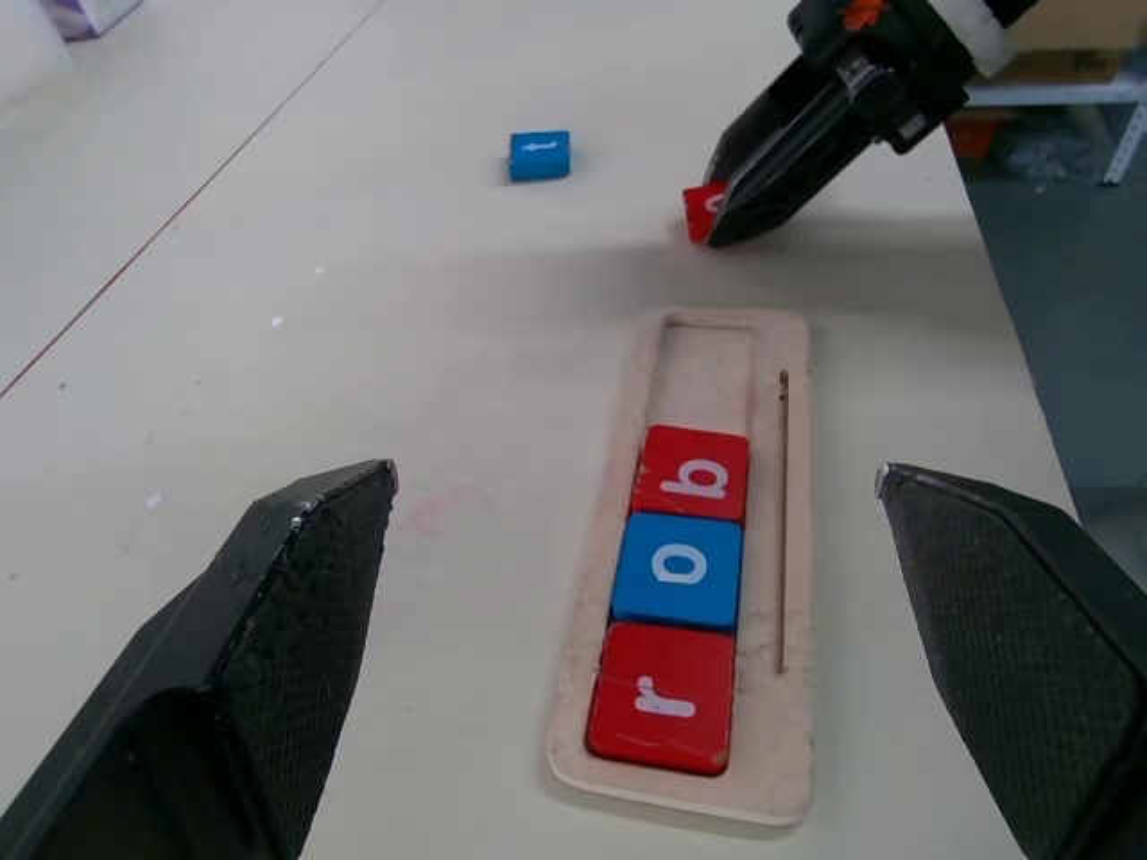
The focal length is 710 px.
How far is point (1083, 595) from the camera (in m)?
0.06
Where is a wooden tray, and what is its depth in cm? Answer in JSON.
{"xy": [726, 371], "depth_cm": 23.2}
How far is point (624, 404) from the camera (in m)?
0.22
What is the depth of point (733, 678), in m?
0.16
